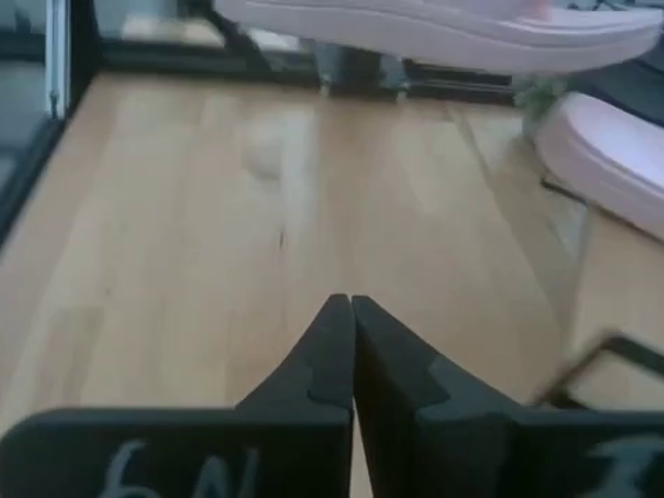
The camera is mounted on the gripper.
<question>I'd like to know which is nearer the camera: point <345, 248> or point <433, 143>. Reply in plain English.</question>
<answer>Between point <345, 248> and point <433, 143>, the one more in the foreground is point <345, 248>.</answer>
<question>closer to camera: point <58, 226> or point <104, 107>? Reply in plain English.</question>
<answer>Checking point <58, 226> against point <104, 107>, the one with less depth is point <58, 226>.</answer>
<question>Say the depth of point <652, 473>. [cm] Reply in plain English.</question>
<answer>Looking through the camera, point <652, 473> is about 4cm away.</answer>
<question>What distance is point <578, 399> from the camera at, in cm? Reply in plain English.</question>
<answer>The camera is separated from point <578, 399> by 18cm.</answer>
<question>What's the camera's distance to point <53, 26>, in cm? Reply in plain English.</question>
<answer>The range from the camera to point <53, 26> is 50cm.</answer>
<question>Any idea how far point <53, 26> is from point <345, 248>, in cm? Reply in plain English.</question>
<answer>From point <53, 26> to point <345, 248> it is 42cm.</answer>
